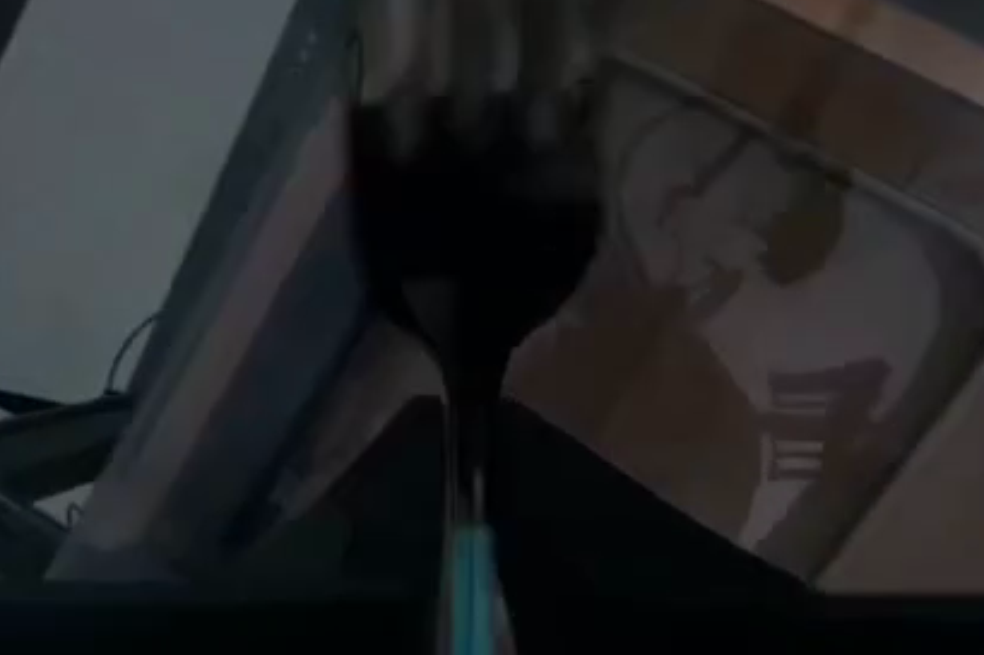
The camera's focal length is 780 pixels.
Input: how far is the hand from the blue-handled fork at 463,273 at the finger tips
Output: Distance is 0.029 meters.
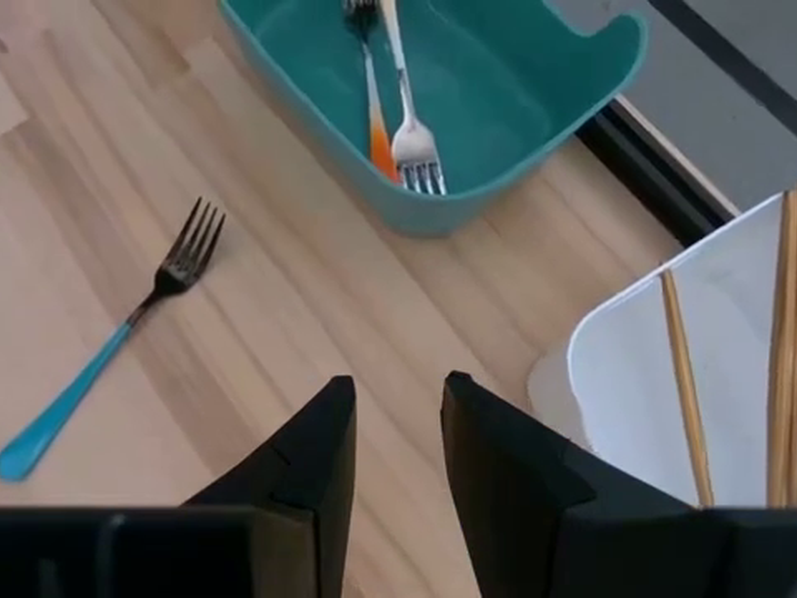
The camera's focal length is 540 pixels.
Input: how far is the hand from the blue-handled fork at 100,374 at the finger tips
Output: Distance is 0.226 meters.
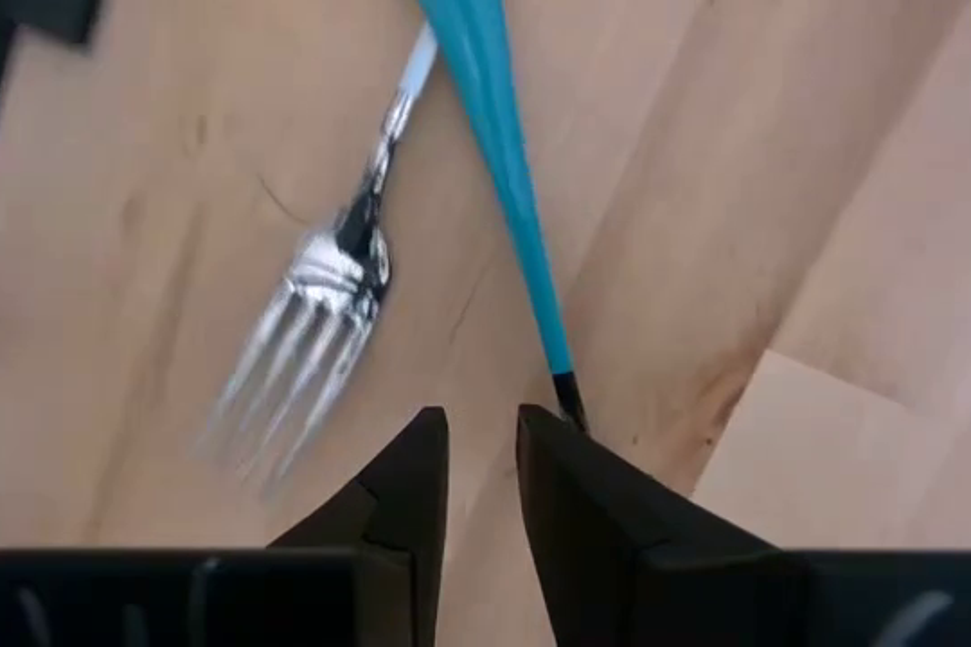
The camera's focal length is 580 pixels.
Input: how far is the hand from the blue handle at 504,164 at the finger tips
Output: Distance is 0.052 meters.
